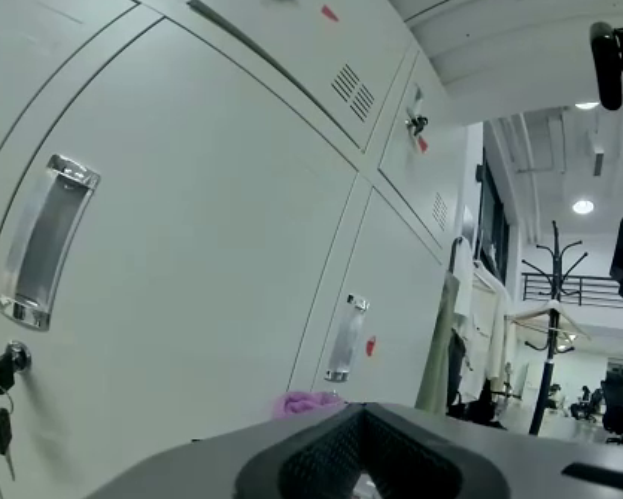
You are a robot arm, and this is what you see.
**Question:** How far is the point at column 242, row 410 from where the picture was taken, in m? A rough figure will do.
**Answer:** I'd say 0.18 m.

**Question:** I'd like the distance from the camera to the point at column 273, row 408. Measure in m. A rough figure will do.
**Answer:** I'd say 0.19 m.

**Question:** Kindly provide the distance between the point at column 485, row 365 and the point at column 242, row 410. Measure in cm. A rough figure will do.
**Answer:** I'd say 124 cm.

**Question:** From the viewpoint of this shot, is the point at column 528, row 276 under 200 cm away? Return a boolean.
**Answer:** false

